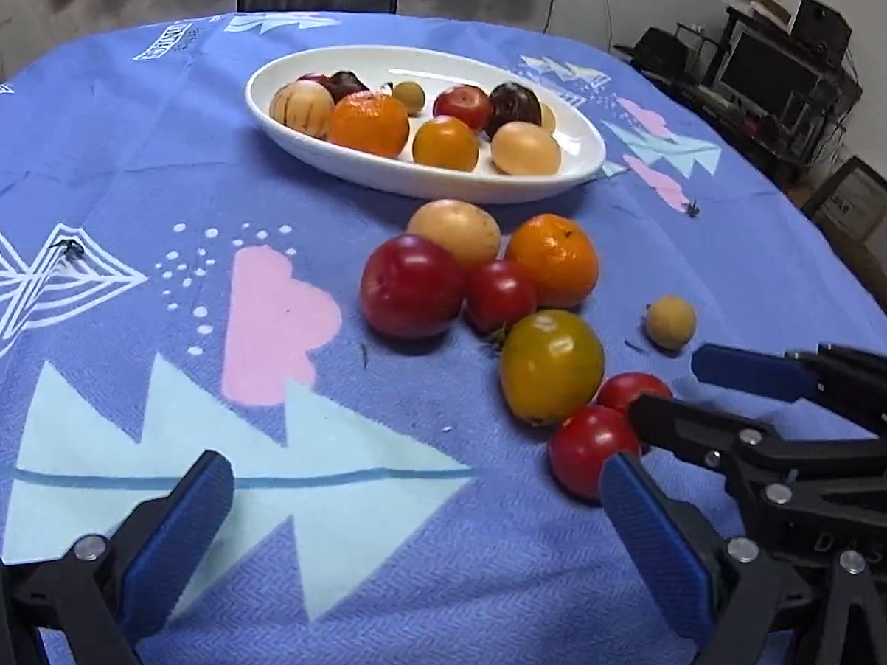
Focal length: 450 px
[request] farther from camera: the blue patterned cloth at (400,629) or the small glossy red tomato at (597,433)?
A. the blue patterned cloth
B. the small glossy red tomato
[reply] B
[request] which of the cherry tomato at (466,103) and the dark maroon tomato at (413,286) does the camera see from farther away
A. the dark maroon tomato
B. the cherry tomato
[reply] B
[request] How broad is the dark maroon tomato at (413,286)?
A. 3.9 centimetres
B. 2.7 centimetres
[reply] A
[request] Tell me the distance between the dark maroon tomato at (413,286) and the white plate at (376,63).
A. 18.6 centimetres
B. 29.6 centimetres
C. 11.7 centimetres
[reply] B
